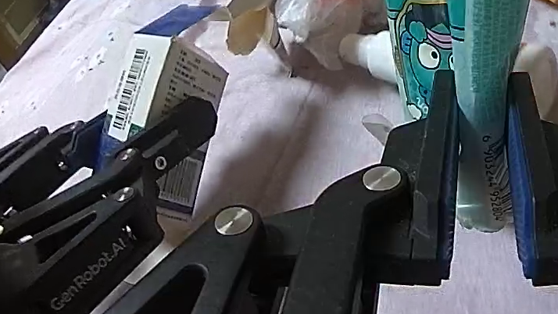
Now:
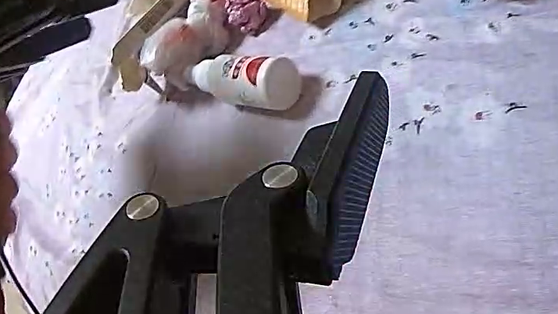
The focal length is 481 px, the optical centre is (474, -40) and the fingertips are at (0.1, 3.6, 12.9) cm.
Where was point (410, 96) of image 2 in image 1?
out of view
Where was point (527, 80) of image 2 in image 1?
out of view
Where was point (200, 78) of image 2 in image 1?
[375, 56]
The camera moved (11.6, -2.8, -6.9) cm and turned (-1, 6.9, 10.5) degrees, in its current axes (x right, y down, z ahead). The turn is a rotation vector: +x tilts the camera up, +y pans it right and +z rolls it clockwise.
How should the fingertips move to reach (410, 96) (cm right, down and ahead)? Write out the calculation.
Match in image 1: out of view, so can't triangulate
Depth ≈ 22.6 cm
Right of the camera ≈ -3.1 cm
Down from the camera ≈ 6.6 cm
From the fingertips = (right, down, depth) - fingertips = (-3.1, 6.6, 22.6) - (0.1, 3.6, 12.9) = (-3.2, 3.0, 9.7) cm
Between the fingers? no
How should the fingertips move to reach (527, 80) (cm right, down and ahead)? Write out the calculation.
Match in image 1: out of view, so can't triangulate
Depth ≈ 20.8 cm
Right of the camera = (x - centre x) × depth / focal length = (527 - 474) × 20.8 / 481 = 2.3 cm
Down from the camera = (y - centre y) × depth / focal length = (80 - (-40)) × 20.8 / 481 = 5.2 cm
From the fingertips = (right, down, depth) - fingertips = (2.3, 5.2, 20.8) - (0.1, 3.6, 12.9) = (2.2, 1.6, 7.9) cm
Between the fingers? no
